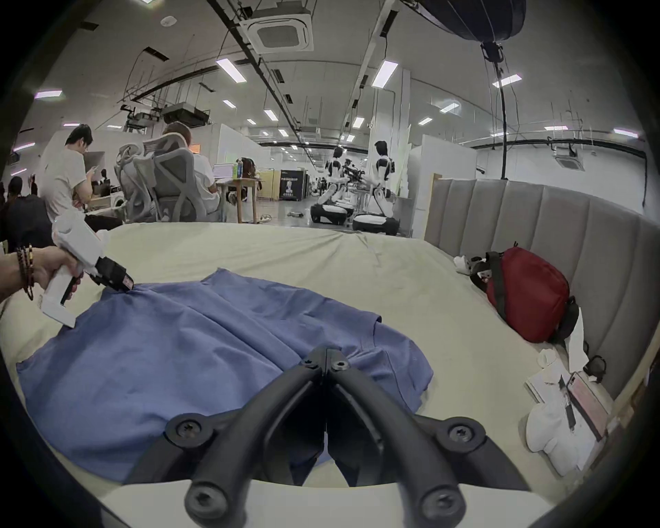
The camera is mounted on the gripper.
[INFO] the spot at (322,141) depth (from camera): 22.7 feet.
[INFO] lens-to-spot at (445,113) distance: 15.4 feet.
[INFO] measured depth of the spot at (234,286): 1.1 feet.
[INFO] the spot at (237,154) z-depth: 19.7 feet.
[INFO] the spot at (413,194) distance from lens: 9.3 feet.
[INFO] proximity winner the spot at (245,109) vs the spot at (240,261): The spot at (240,261).
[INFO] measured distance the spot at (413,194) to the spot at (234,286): 10.3 feet.
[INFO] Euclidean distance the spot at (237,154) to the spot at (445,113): 25.2 feet.
